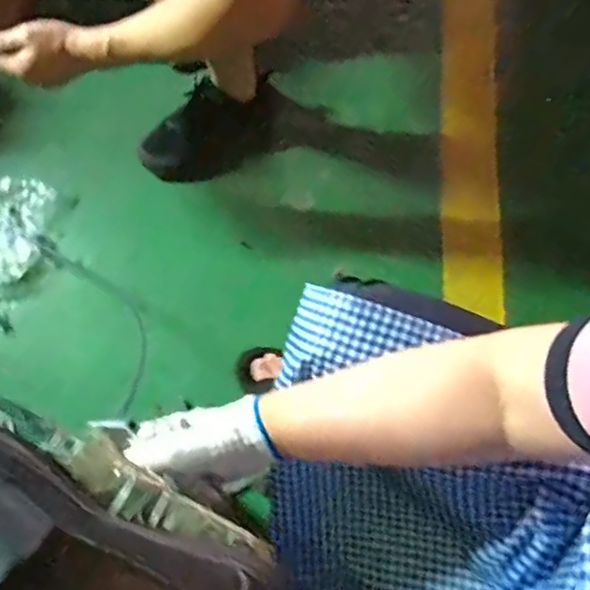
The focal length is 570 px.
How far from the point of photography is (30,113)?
43.02 inches

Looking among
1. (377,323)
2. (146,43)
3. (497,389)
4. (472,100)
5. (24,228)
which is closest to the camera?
(497,389)

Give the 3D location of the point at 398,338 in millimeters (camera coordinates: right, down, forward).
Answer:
(90, 37, 493)

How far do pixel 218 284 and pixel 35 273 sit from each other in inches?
13.70

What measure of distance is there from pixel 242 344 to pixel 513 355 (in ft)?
2.419

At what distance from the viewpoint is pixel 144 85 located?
112.4 cm

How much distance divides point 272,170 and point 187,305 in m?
0.349

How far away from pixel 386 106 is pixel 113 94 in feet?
1.851

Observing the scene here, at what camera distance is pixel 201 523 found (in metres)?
0.325

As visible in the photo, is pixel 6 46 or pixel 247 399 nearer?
pixel 247 399

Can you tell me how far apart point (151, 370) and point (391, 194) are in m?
0.617

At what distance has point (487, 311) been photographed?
1.091 metres

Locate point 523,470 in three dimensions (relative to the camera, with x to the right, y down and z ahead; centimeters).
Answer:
(18.2, 14.0, 45.8)

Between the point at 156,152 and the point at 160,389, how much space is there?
464 mm

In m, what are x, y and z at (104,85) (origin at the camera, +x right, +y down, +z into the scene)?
(-0.379, -0.416, 1.111)

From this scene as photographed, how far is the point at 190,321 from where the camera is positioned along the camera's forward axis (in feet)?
3.534

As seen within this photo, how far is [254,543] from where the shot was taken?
1.061 feet

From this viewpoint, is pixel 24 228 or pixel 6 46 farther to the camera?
pixel 24 228

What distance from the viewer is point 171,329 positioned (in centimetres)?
106.9

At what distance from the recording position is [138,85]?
3.681 feet

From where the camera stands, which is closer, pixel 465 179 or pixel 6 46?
pixel 6 46

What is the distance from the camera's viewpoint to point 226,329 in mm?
1087

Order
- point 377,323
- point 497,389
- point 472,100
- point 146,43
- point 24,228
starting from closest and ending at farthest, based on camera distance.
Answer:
point 497,389
point 377,323
point 146,43
point 24,228
point 472,100
